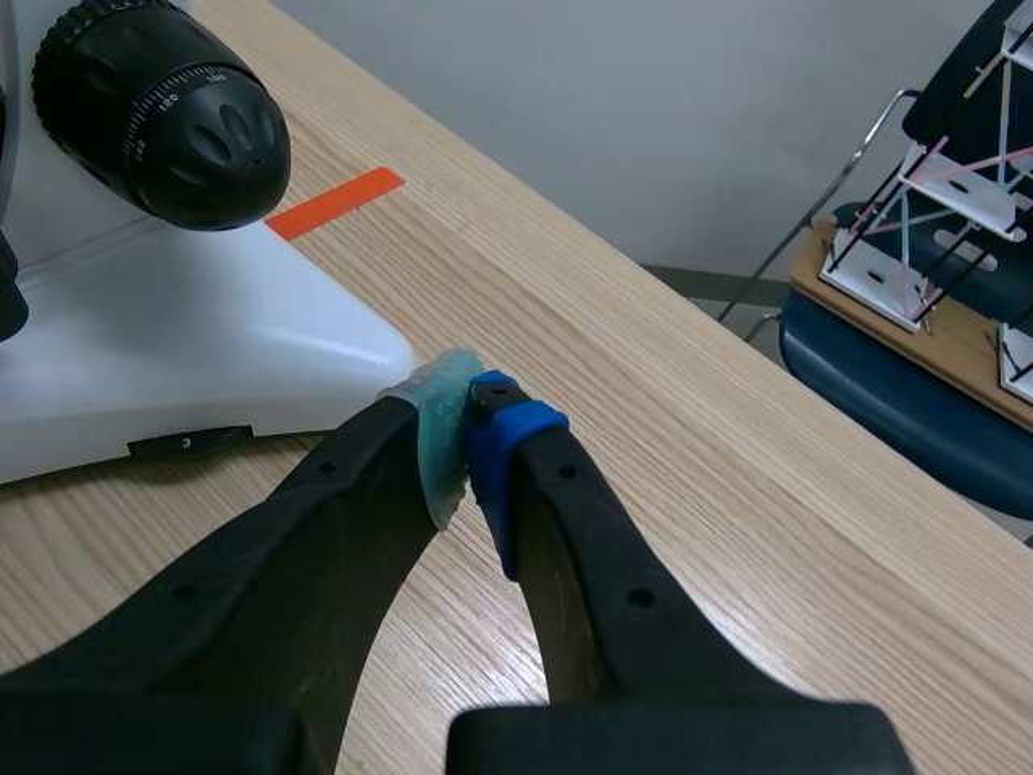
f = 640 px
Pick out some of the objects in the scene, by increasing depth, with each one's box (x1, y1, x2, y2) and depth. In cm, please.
1. white microscope: [0, 0, 415, 483]; 22.2 cm
2. orange tape strip: [266, 168, 404, 241]; 34.6 cm
3. blue chair: [780, 292, 1033, 520]; 82.3 cm
4. wooden board: [791, 223, 1033, 431]; 90.0 cm

